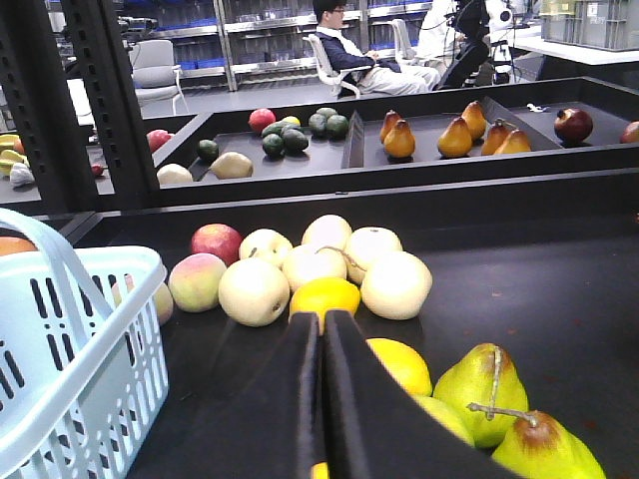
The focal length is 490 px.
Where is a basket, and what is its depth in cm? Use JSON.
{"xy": [85, 381], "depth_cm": 32.8}
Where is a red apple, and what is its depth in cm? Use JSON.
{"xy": [573, 122], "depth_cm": 108.6}
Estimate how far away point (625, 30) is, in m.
1.88
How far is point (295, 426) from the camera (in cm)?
7.0
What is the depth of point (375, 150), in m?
1.24
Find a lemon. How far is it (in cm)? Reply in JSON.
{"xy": [402, 361], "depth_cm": 43.9}
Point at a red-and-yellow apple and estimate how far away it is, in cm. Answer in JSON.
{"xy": [194, 278], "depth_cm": 62.5}
